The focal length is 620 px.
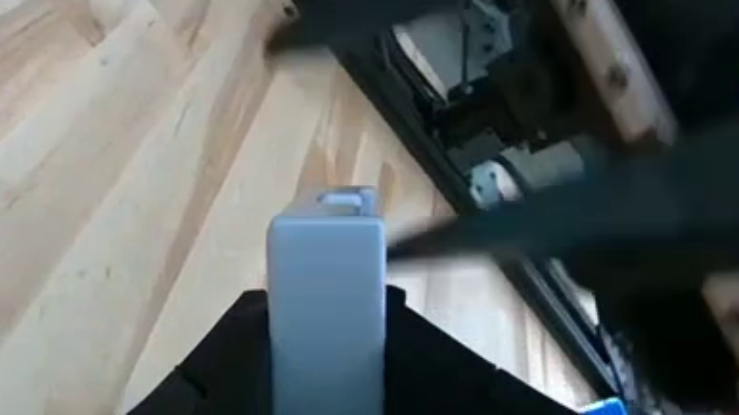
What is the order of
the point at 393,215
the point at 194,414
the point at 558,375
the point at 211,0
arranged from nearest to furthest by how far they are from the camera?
the point at 194,414 < the point at 211,0 < the point at 393,215 < the point at 558,375

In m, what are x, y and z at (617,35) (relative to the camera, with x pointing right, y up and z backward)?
(0.055, 0.039, -0.152)

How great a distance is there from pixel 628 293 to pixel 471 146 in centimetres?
38.5

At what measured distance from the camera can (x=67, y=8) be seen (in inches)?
10.57

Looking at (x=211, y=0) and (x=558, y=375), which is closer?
(x=211, y=0)

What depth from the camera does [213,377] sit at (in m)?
0.071

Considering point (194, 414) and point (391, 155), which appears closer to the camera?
point (194, 414)

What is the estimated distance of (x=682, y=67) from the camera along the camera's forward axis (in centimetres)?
14.8

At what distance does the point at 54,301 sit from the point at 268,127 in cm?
19.0

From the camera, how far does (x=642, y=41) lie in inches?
5.92

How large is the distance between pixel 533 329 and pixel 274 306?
0.571m

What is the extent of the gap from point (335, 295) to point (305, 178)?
0.299 meters

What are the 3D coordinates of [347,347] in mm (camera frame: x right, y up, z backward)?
(-3, -19, -87)

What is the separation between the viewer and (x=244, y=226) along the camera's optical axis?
31.4 centimetres

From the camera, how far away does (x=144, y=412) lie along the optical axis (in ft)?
0.205

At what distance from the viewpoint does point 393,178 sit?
0.491 meters

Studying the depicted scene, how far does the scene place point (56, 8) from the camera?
26.2cm

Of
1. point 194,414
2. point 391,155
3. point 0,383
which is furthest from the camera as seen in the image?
point 391,155

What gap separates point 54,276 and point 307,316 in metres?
0.162

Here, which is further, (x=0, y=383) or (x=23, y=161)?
(x=23, y=161)

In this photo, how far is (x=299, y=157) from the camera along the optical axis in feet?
1.271

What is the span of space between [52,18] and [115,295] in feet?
0.420

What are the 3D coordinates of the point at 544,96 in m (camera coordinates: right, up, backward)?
(0.045, 0.029, -0.173)
